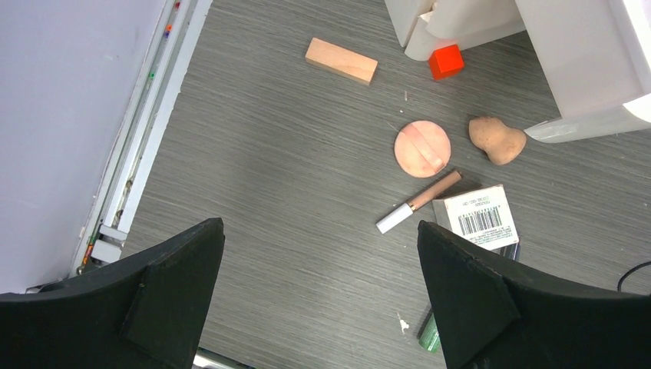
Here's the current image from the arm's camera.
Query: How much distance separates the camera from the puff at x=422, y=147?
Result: The camera is 346 mm from the puff at x=422, y=147.
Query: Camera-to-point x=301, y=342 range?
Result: Somewhere near 356 mm.
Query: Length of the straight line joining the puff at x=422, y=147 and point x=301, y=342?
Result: That's roughly 244 mm.
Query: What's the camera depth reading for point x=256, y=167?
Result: Roughly 366 mm.
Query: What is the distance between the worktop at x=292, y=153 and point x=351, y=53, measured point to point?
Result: approx 123 mm
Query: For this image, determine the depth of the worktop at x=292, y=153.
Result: 365 mm or so.
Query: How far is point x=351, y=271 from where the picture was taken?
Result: I'd estimate 356 mm.
